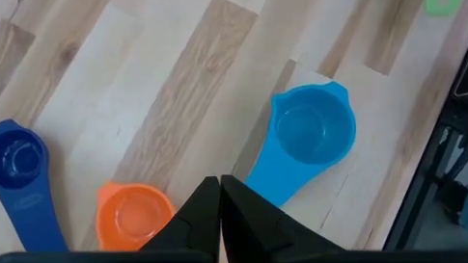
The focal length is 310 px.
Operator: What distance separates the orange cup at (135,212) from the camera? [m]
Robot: 0.261 metres.
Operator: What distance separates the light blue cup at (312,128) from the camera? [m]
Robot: 0.275 metres.
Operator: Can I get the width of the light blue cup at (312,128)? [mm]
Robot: 62 millimetres.
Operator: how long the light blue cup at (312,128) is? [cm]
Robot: 9.7 centimetres.
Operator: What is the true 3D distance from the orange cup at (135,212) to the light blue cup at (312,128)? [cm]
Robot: 16.9 centimetres.
